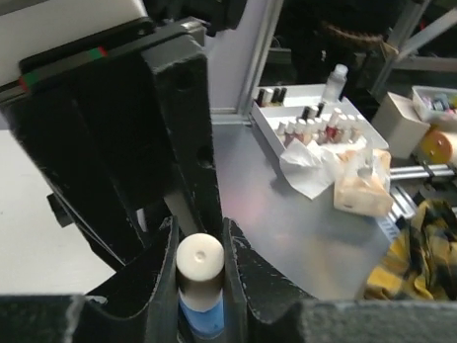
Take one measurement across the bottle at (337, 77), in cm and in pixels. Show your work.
Real span ≈ 9.3 cm
Opposite edges: (328, 102), (342, 65)
Span in the image = sqrt((342 - 328)^2 + (102 - 65)^2) = 40 px
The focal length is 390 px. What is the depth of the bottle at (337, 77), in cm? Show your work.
Distance = focal length * real span / span in the image = 390 * 9.3 / 40 = 90.7 cm
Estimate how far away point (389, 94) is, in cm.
230.4
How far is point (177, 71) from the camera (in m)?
0.136
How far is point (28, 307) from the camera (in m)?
0.034
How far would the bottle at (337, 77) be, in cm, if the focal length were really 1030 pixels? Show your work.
Distance = focal length * real span / span in the image = 1030 * 9.3 / 40 = 239.5 cm
